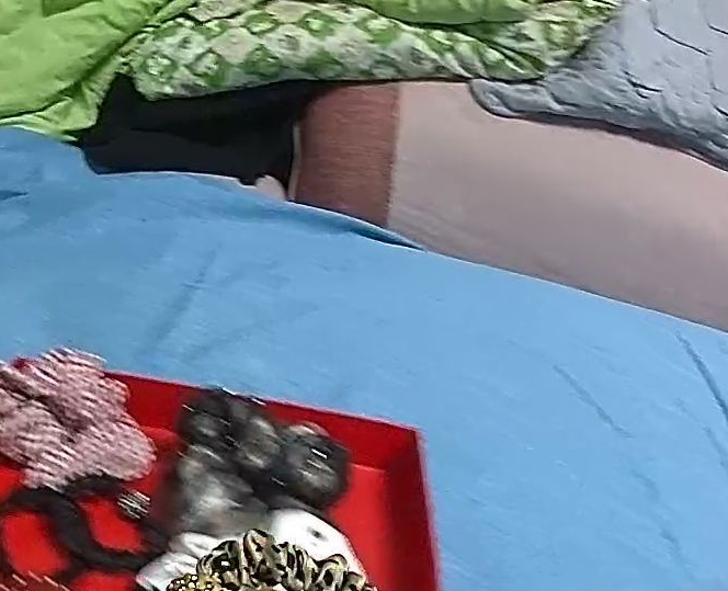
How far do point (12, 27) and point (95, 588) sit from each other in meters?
0.637

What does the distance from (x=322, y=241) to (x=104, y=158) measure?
25.2cm

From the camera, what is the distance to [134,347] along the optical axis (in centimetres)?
43.1

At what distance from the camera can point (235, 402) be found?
312mm

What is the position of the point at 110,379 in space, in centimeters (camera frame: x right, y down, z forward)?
(-13.6, 4.3, 34.2)

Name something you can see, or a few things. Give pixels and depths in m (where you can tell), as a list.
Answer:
- red-white scrunchie (58,415): 0.312 m
- red tray (400,487): 0.358 m
- dark scrunchie (260,454): 0.302 m
- black hair tie (61,524)

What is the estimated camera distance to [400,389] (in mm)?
464

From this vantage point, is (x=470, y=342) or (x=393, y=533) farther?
(x=470, y=342)

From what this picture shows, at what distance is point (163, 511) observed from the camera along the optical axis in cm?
28.8

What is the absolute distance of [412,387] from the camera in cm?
47.0

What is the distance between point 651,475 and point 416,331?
21.6cm

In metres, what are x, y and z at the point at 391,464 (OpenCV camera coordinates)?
(0.017, 0.095, 0.378)

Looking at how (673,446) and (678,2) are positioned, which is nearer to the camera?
(673,446)

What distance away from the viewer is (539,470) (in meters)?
0.425

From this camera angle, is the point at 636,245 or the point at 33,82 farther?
the point at 636,245

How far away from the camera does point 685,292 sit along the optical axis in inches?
29.79

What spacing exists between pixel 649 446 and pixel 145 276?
416 mm

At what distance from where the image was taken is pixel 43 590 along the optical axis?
0.734ft
